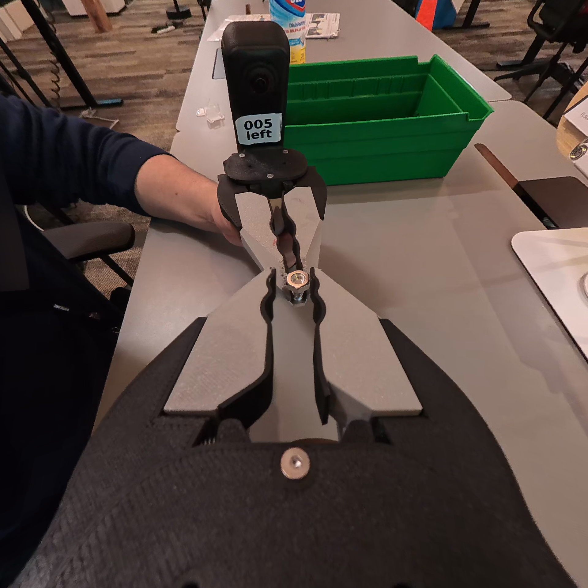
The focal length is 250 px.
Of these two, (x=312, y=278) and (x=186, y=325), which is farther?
(x=186, y=325)

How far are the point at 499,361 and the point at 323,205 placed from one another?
0.25 metres

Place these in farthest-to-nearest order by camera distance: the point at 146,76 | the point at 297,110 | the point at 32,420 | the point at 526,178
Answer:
the point at 146,76
the point at 297,110
the point at 526,178
the point at 32,420

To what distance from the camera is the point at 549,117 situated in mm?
1918

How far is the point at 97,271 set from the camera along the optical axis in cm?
131.0

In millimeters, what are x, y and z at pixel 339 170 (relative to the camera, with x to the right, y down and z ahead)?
(71, -196, 390)

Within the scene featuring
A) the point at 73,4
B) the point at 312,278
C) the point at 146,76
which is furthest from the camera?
the point at 73,4

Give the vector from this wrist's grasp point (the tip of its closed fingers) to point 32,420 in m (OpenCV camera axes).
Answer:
(-0.273, 0.147, 0.106)

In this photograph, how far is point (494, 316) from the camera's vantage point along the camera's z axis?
0.28 meters

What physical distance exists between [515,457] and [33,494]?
0.49 meters

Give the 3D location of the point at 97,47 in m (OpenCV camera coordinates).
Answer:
(-2.523, -3.173, 3.173)

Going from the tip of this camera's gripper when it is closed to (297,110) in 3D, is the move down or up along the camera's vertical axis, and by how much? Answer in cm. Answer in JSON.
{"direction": "up", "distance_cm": 34.3}

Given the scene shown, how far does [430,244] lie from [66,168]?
50.9 cm

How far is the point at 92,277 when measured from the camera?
4.228 feet

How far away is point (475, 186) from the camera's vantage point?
1.326 feet

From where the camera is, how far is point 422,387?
0.229 ft

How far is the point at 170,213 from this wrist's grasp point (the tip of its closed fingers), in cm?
28.7

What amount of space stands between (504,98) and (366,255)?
0.58 meters

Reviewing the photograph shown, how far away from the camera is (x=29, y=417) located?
0.26 meters

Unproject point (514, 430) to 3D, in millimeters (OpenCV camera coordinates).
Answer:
(203, 125, 227)

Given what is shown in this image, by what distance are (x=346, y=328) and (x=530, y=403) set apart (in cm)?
27.3

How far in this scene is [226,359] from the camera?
0.253 feet

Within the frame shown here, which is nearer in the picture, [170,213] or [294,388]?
[294,388]

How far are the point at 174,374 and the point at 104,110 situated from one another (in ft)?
10.72

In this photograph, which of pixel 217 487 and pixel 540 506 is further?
pixel 540 506

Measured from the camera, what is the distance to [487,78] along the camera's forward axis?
606 mm

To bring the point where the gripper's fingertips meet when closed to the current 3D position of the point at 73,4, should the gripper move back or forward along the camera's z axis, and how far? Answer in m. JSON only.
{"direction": "forward", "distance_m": 3.444}
